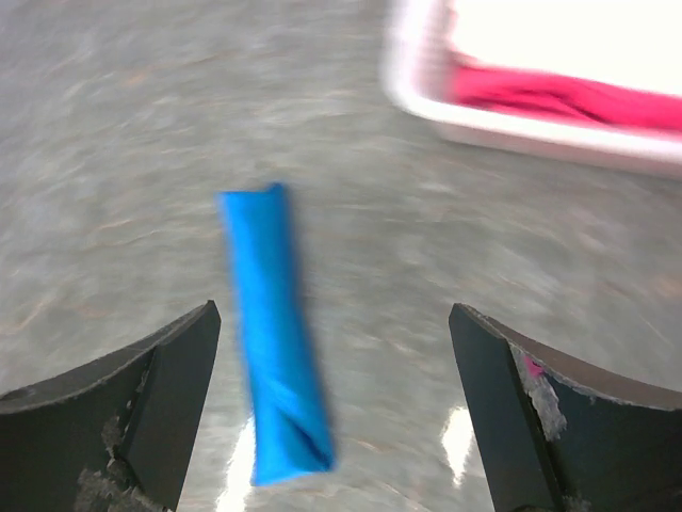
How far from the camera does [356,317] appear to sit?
37.3 centimetres

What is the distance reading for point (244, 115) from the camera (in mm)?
441

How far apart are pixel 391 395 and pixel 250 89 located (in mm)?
342

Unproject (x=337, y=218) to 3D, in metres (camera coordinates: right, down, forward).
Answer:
(-0.002, -0.037, 0.397)

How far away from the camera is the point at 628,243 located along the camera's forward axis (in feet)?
1.13

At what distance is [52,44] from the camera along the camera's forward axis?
20.31 inches

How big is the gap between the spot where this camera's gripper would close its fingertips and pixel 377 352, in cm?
22.6

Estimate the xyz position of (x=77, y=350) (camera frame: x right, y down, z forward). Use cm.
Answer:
(-26.5, 9.4, 41.7)

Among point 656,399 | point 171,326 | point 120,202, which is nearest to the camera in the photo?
point 656,399

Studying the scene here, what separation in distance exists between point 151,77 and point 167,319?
0.921ft

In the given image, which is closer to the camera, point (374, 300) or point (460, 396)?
point (460, 396)

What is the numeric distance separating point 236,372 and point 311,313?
0.09 metres

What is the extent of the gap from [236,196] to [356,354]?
0.18 m

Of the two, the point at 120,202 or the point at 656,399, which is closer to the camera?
the point at 656,399

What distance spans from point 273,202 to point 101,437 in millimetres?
314

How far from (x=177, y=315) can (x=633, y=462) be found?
401 millimetres

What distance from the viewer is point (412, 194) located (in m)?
0.39

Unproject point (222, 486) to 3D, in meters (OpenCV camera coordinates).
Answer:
(-0.102, 0.201, 0.362)

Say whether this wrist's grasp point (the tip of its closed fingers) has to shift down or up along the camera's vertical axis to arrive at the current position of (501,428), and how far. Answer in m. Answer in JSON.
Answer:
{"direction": "down", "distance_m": 0.023}

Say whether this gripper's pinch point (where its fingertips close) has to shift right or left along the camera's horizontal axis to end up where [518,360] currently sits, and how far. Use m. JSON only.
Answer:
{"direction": "right", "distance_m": 0.043}

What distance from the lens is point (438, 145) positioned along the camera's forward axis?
1.294ft

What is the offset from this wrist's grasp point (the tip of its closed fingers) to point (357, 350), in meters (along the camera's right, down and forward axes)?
(0.018, 0.061, 0.218)

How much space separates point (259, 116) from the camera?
1.434 ft

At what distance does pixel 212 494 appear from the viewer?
362mm

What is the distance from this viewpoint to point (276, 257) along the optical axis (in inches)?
14.28

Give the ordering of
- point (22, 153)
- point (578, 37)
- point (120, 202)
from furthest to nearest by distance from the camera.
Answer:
1. point (22, 153)
2. point (120, 202)
3. point (578, 37)

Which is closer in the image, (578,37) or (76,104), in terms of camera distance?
(578,37)
